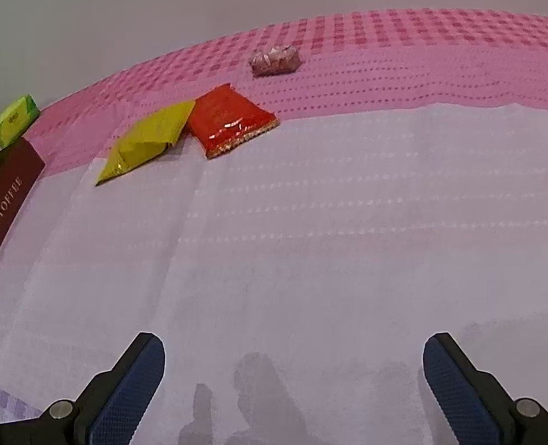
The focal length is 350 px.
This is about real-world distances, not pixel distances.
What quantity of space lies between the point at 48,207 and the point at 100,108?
0.21 meters

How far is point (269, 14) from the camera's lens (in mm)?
455

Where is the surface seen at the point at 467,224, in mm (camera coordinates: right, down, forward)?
(100, 0, 159)

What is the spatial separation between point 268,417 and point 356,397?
3.7 centimetres

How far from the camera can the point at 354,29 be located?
14.80 inches

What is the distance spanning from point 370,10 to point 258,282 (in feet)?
1.47

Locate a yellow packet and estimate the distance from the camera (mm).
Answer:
[150,141], 271 mm

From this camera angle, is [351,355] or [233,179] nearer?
[351,355]

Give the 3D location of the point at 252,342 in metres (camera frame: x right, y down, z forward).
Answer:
(-0.010, 0.055, 0.151)

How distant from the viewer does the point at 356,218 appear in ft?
0.60

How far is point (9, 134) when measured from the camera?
53.1cm

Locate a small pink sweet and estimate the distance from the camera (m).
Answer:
[276, 61], 0.320 m

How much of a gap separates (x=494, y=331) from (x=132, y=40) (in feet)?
2.09

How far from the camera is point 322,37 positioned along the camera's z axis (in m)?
0.38

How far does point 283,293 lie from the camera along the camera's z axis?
164 millimetres

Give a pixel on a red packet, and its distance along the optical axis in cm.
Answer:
(231,124), 26.4 cm

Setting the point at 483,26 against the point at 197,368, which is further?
the point at 483,26

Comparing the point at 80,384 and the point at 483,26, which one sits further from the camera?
the point at 483,26

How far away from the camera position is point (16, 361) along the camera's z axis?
0.18 m

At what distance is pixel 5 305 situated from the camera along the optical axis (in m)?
0.23
